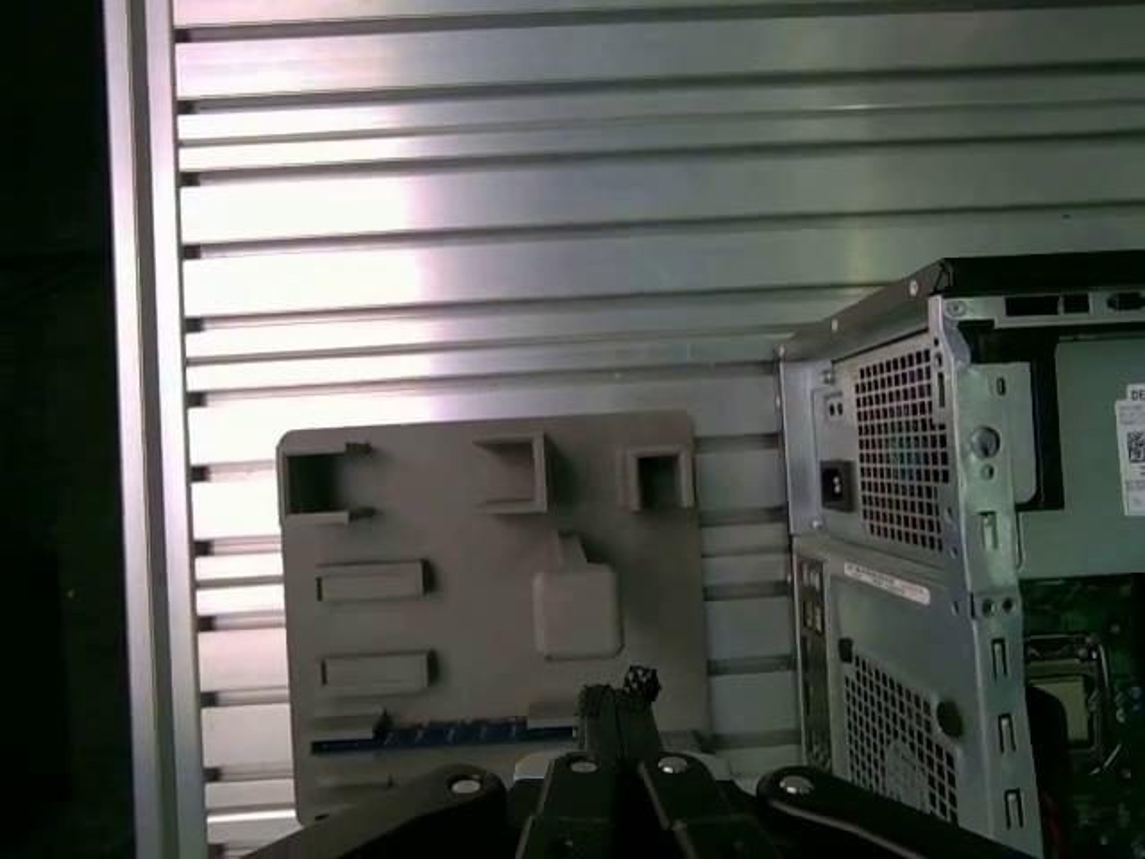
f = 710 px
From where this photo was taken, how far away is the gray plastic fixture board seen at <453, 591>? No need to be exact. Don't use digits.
Thirty-seven centimetres

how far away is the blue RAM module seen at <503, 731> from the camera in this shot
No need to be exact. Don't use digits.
Thirty-five centimetres

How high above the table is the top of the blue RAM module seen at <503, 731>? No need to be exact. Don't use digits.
Three centimetres

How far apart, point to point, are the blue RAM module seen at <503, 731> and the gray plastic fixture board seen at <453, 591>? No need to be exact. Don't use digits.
Seven centimetres

